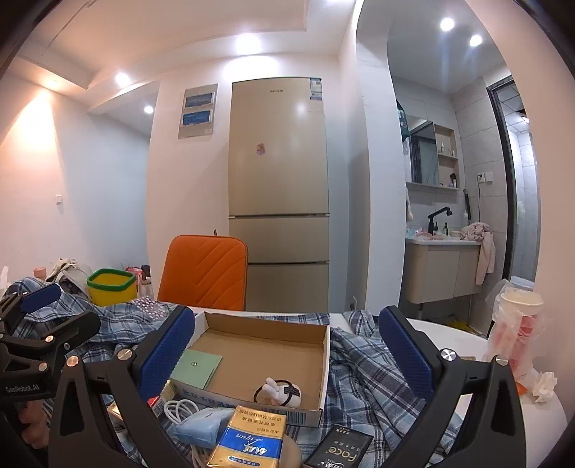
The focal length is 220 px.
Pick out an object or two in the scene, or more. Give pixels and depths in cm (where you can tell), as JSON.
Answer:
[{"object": "gold pack", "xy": [248, 442]}, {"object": "shallow cardboard box", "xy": [265, 345], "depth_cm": 34.6}, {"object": "white charm", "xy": [278, 390], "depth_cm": 22.0}, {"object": "blue plaid shirt", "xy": [363, 374], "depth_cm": 24.3}, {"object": "green card", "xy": [195, 366], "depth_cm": 27.0}]

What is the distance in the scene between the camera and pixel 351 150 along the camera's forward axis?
1471 mm

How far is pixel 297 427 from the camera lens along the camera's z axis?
0.584ft

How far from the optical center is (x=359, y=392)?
228 millimetres

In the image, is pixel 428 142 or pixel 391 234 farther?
pixel 428 142

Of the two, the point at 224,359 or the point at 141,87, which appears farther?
the point at 141,87

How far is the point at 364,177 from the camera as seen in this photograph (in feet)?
4.125

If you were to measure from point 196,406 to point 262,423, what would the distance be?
8.8 cm

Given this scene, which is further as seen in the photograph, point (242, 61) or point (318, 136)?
point (242, 61)

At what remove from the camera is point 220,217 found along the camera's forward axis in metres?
1.615

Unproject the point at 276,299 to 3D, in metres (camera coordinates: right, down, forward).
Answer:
(-0.059, 0.350, 1.142)

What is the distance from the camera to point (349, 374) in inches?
10.48

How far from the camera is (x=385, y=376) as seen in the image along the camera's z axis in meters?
0.222

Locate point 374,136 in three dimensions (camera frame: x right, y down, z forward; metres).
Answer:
(0.508, -0.578, 1.141)

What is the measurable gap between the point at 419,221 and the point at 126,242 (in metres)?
3.610

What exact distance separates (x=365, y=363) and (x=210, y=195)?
159.2 cm

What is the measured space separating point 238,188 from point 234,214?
0.442 feet

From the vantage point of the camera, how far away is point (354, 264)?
4.874 ft
